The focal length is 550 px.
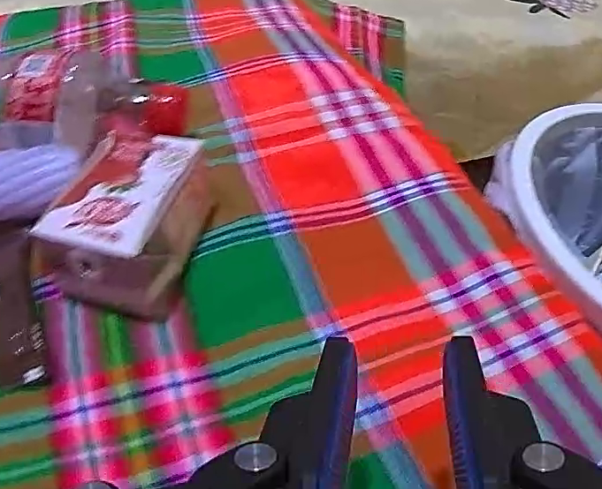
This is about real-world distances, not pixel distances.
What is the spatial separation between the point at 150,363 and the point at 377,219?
0.402ft

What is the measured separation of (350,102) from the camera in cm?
31.2

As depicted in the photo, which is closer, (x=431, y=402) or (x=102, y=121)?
(x=431, y=402)

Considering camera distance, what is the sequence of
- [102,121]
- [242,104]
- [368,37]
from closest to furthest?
1. [102,121]
2. [242,104]
3. [368,37]

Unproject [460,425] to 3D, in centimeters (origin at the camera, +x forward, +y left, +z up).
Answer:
(8.9, -2.7, -3.2)

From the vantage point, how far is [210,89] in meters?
0.32

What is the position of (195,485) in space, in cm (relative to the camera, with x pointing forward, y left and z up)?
(7.9, 1.8, -3.8)

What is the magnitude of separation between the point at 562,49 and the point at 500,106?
0.423 feet

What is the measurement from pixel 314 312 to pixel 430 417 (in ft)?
0.20

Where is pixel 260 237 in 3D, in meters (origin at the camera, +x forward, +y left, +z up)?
(0.239, 0.018, 0.003)

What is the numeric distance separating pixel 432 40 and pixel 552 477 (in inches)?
24.48

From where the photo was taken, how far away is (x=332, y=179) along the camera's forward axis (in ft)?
0.89

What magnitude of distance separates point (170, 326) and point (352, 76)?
0.679 ft

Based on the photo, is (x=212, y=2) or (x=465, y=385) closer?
(x=465, y=385)

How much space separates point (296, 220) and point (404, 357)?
0.272ft

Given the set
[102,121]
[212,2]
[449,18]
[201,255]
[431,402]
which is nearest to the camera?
[431,402]

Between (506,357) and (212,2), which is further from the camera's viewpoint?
(212,2)

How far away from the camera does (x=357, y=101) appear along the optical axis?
1.023 ft

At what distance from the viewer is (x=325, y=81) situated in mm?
324

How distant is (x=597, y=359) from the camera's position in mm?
194

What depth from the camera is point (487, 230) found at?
24.5cm

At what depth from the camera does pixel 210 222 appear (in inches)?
9.69

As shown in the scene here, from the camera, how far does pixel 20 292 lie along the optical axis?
0.668 feet
